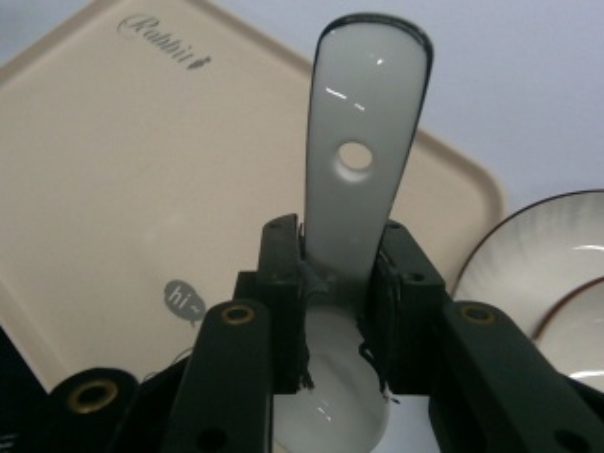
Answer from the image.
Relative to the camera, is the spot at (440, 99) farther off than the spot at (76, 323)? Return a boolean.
True
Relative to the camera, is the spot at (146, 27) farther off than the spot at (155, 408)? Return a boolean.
True
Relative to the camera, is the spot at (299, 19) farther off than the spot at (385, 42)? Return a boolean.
True
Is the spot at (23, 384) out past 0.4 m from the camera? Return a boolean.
False
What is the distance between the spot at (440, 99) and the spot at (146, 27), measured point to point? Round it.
Best guess: 0.25 m.
